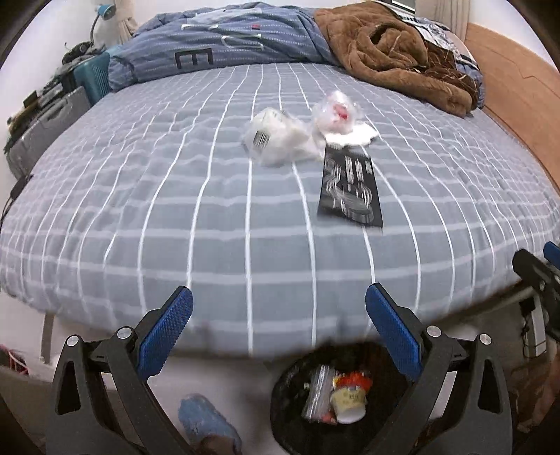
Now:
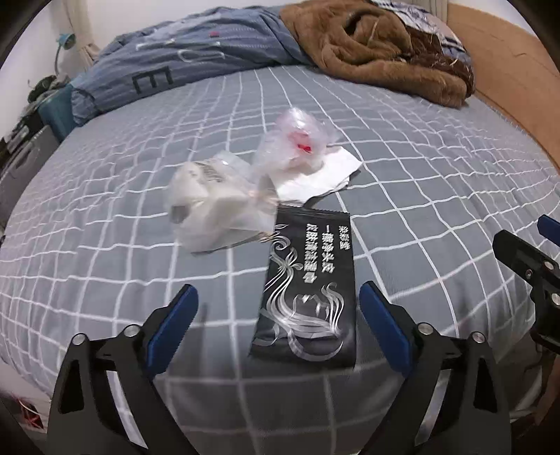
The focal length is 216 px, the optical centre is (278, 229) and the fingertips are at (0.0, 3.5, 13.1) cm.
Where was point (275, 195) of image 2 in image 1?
[323, 139]
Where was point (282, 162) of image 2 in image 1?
[329, 121]
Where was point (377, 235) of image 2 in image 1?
[389, 170]
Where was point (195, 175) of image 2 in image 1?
[276, 115]
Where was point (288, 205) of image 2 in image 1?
[332, 146]
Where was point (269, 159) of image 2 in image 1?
[320, 118]
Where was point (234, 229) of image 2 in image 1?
[300, 150]
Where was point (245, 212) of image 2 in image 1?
[306, 143]
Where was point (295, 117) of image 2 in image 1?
[337, 96]
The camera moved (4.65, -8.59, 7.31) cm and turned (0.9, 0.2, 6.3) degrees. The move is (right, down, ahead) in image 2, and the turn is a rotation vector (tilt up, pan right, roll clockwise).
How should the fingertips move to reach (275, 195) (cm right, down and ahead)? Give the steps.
In image 1: (323, 139)
Lens distortion: too large to triangulate
Depth ~ 17.9 cm
Right of the camera = (x - centre x) * depth / focal length = (275 - 278) * 17.9 / 216 = -0.2 cm
Down from the camera = (y - centre y) * depth / focal length = (195 - 229) * 17.9 / 216 = -2.8 cm
From the fingertips = (right, down, depth) - fingertips = (-0.2, -2.8, 17.9) - (0.0, 3.5, 13.1) = (-0.2, -6.3, 4.8) cm
Between the fingers? no
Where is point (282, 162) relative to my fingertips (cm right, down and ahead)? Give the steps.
In image 1: (329, 121)
Lens distortion: too large to triangulate
Depth ~ 18.1 cm
Right of the camera ~ 0.4 cm
Down from the camera ~ -5.8 cm
From the fingertips = (right, down, depth) - fingertips = (0.4, -5.8, 18.1) - (0.0, 3.5, 13.1) = (0.4, -9.3, 5.0) cm
Between the fingers? no
